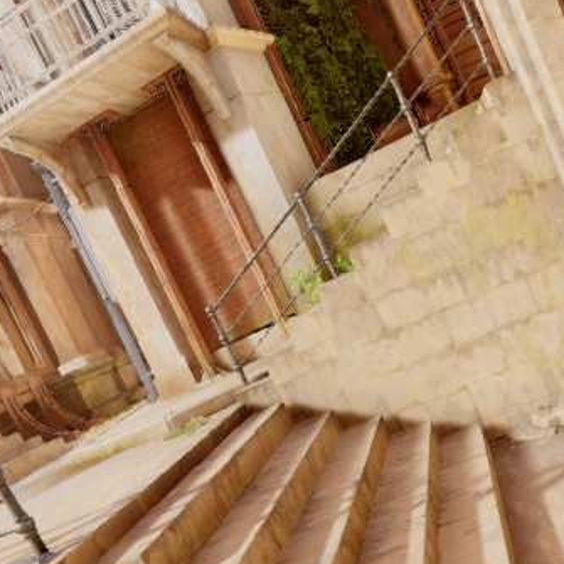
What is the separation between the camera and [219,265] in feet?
29.4

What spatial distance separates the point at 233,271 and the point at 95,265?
2303mm

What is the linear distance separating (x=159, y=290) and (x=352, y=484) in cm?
575

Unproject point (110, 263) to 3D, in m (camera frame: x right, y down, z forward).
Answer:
(-2.66, -0.26, 9.24)

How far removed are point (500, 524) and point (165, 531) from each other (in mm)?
2210

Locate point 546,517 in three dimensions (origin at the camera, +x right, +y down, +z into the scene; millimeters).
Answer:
(1926, 1720, 3578)

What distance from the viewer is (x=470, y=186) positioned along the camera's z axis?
17.0 feet

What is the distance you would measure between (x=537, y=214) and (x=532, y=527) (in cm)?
293

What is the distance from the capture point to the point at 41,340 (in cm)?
1483

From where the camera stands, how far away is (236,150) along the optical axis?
821 cm

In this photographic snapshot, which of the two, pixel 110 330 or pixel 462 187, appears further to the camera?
pixel 110 330

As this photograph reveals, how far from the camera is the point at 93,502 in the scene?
178 inches

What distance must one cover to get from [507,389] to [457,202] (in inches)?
78.4

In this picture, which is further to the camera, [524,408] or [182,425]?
[182,425]

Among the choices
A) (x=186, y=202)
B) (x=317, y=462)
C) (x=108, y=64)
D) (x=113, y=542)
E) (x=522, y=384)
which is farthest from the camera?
(x=186, y=202)

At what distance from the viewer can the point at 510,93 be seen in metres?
5.00

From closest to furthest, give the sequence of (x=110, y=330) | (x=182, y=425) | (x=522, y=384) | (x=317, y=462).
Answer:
(x=317, y=462), (x=522, y=384), (x=182, y=425), (x=110, y=330)

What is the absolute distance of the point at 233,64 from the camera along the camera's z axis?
8169 millimetres

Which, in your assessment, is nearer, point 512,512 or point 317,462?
point 512,512

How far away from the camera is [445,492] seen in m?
4.24

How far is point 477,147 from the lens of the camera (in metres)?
5.13

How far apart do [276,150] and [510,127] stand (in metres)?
3.90

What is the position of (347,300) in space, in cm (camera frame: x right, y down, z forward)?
(72, 21, 564)
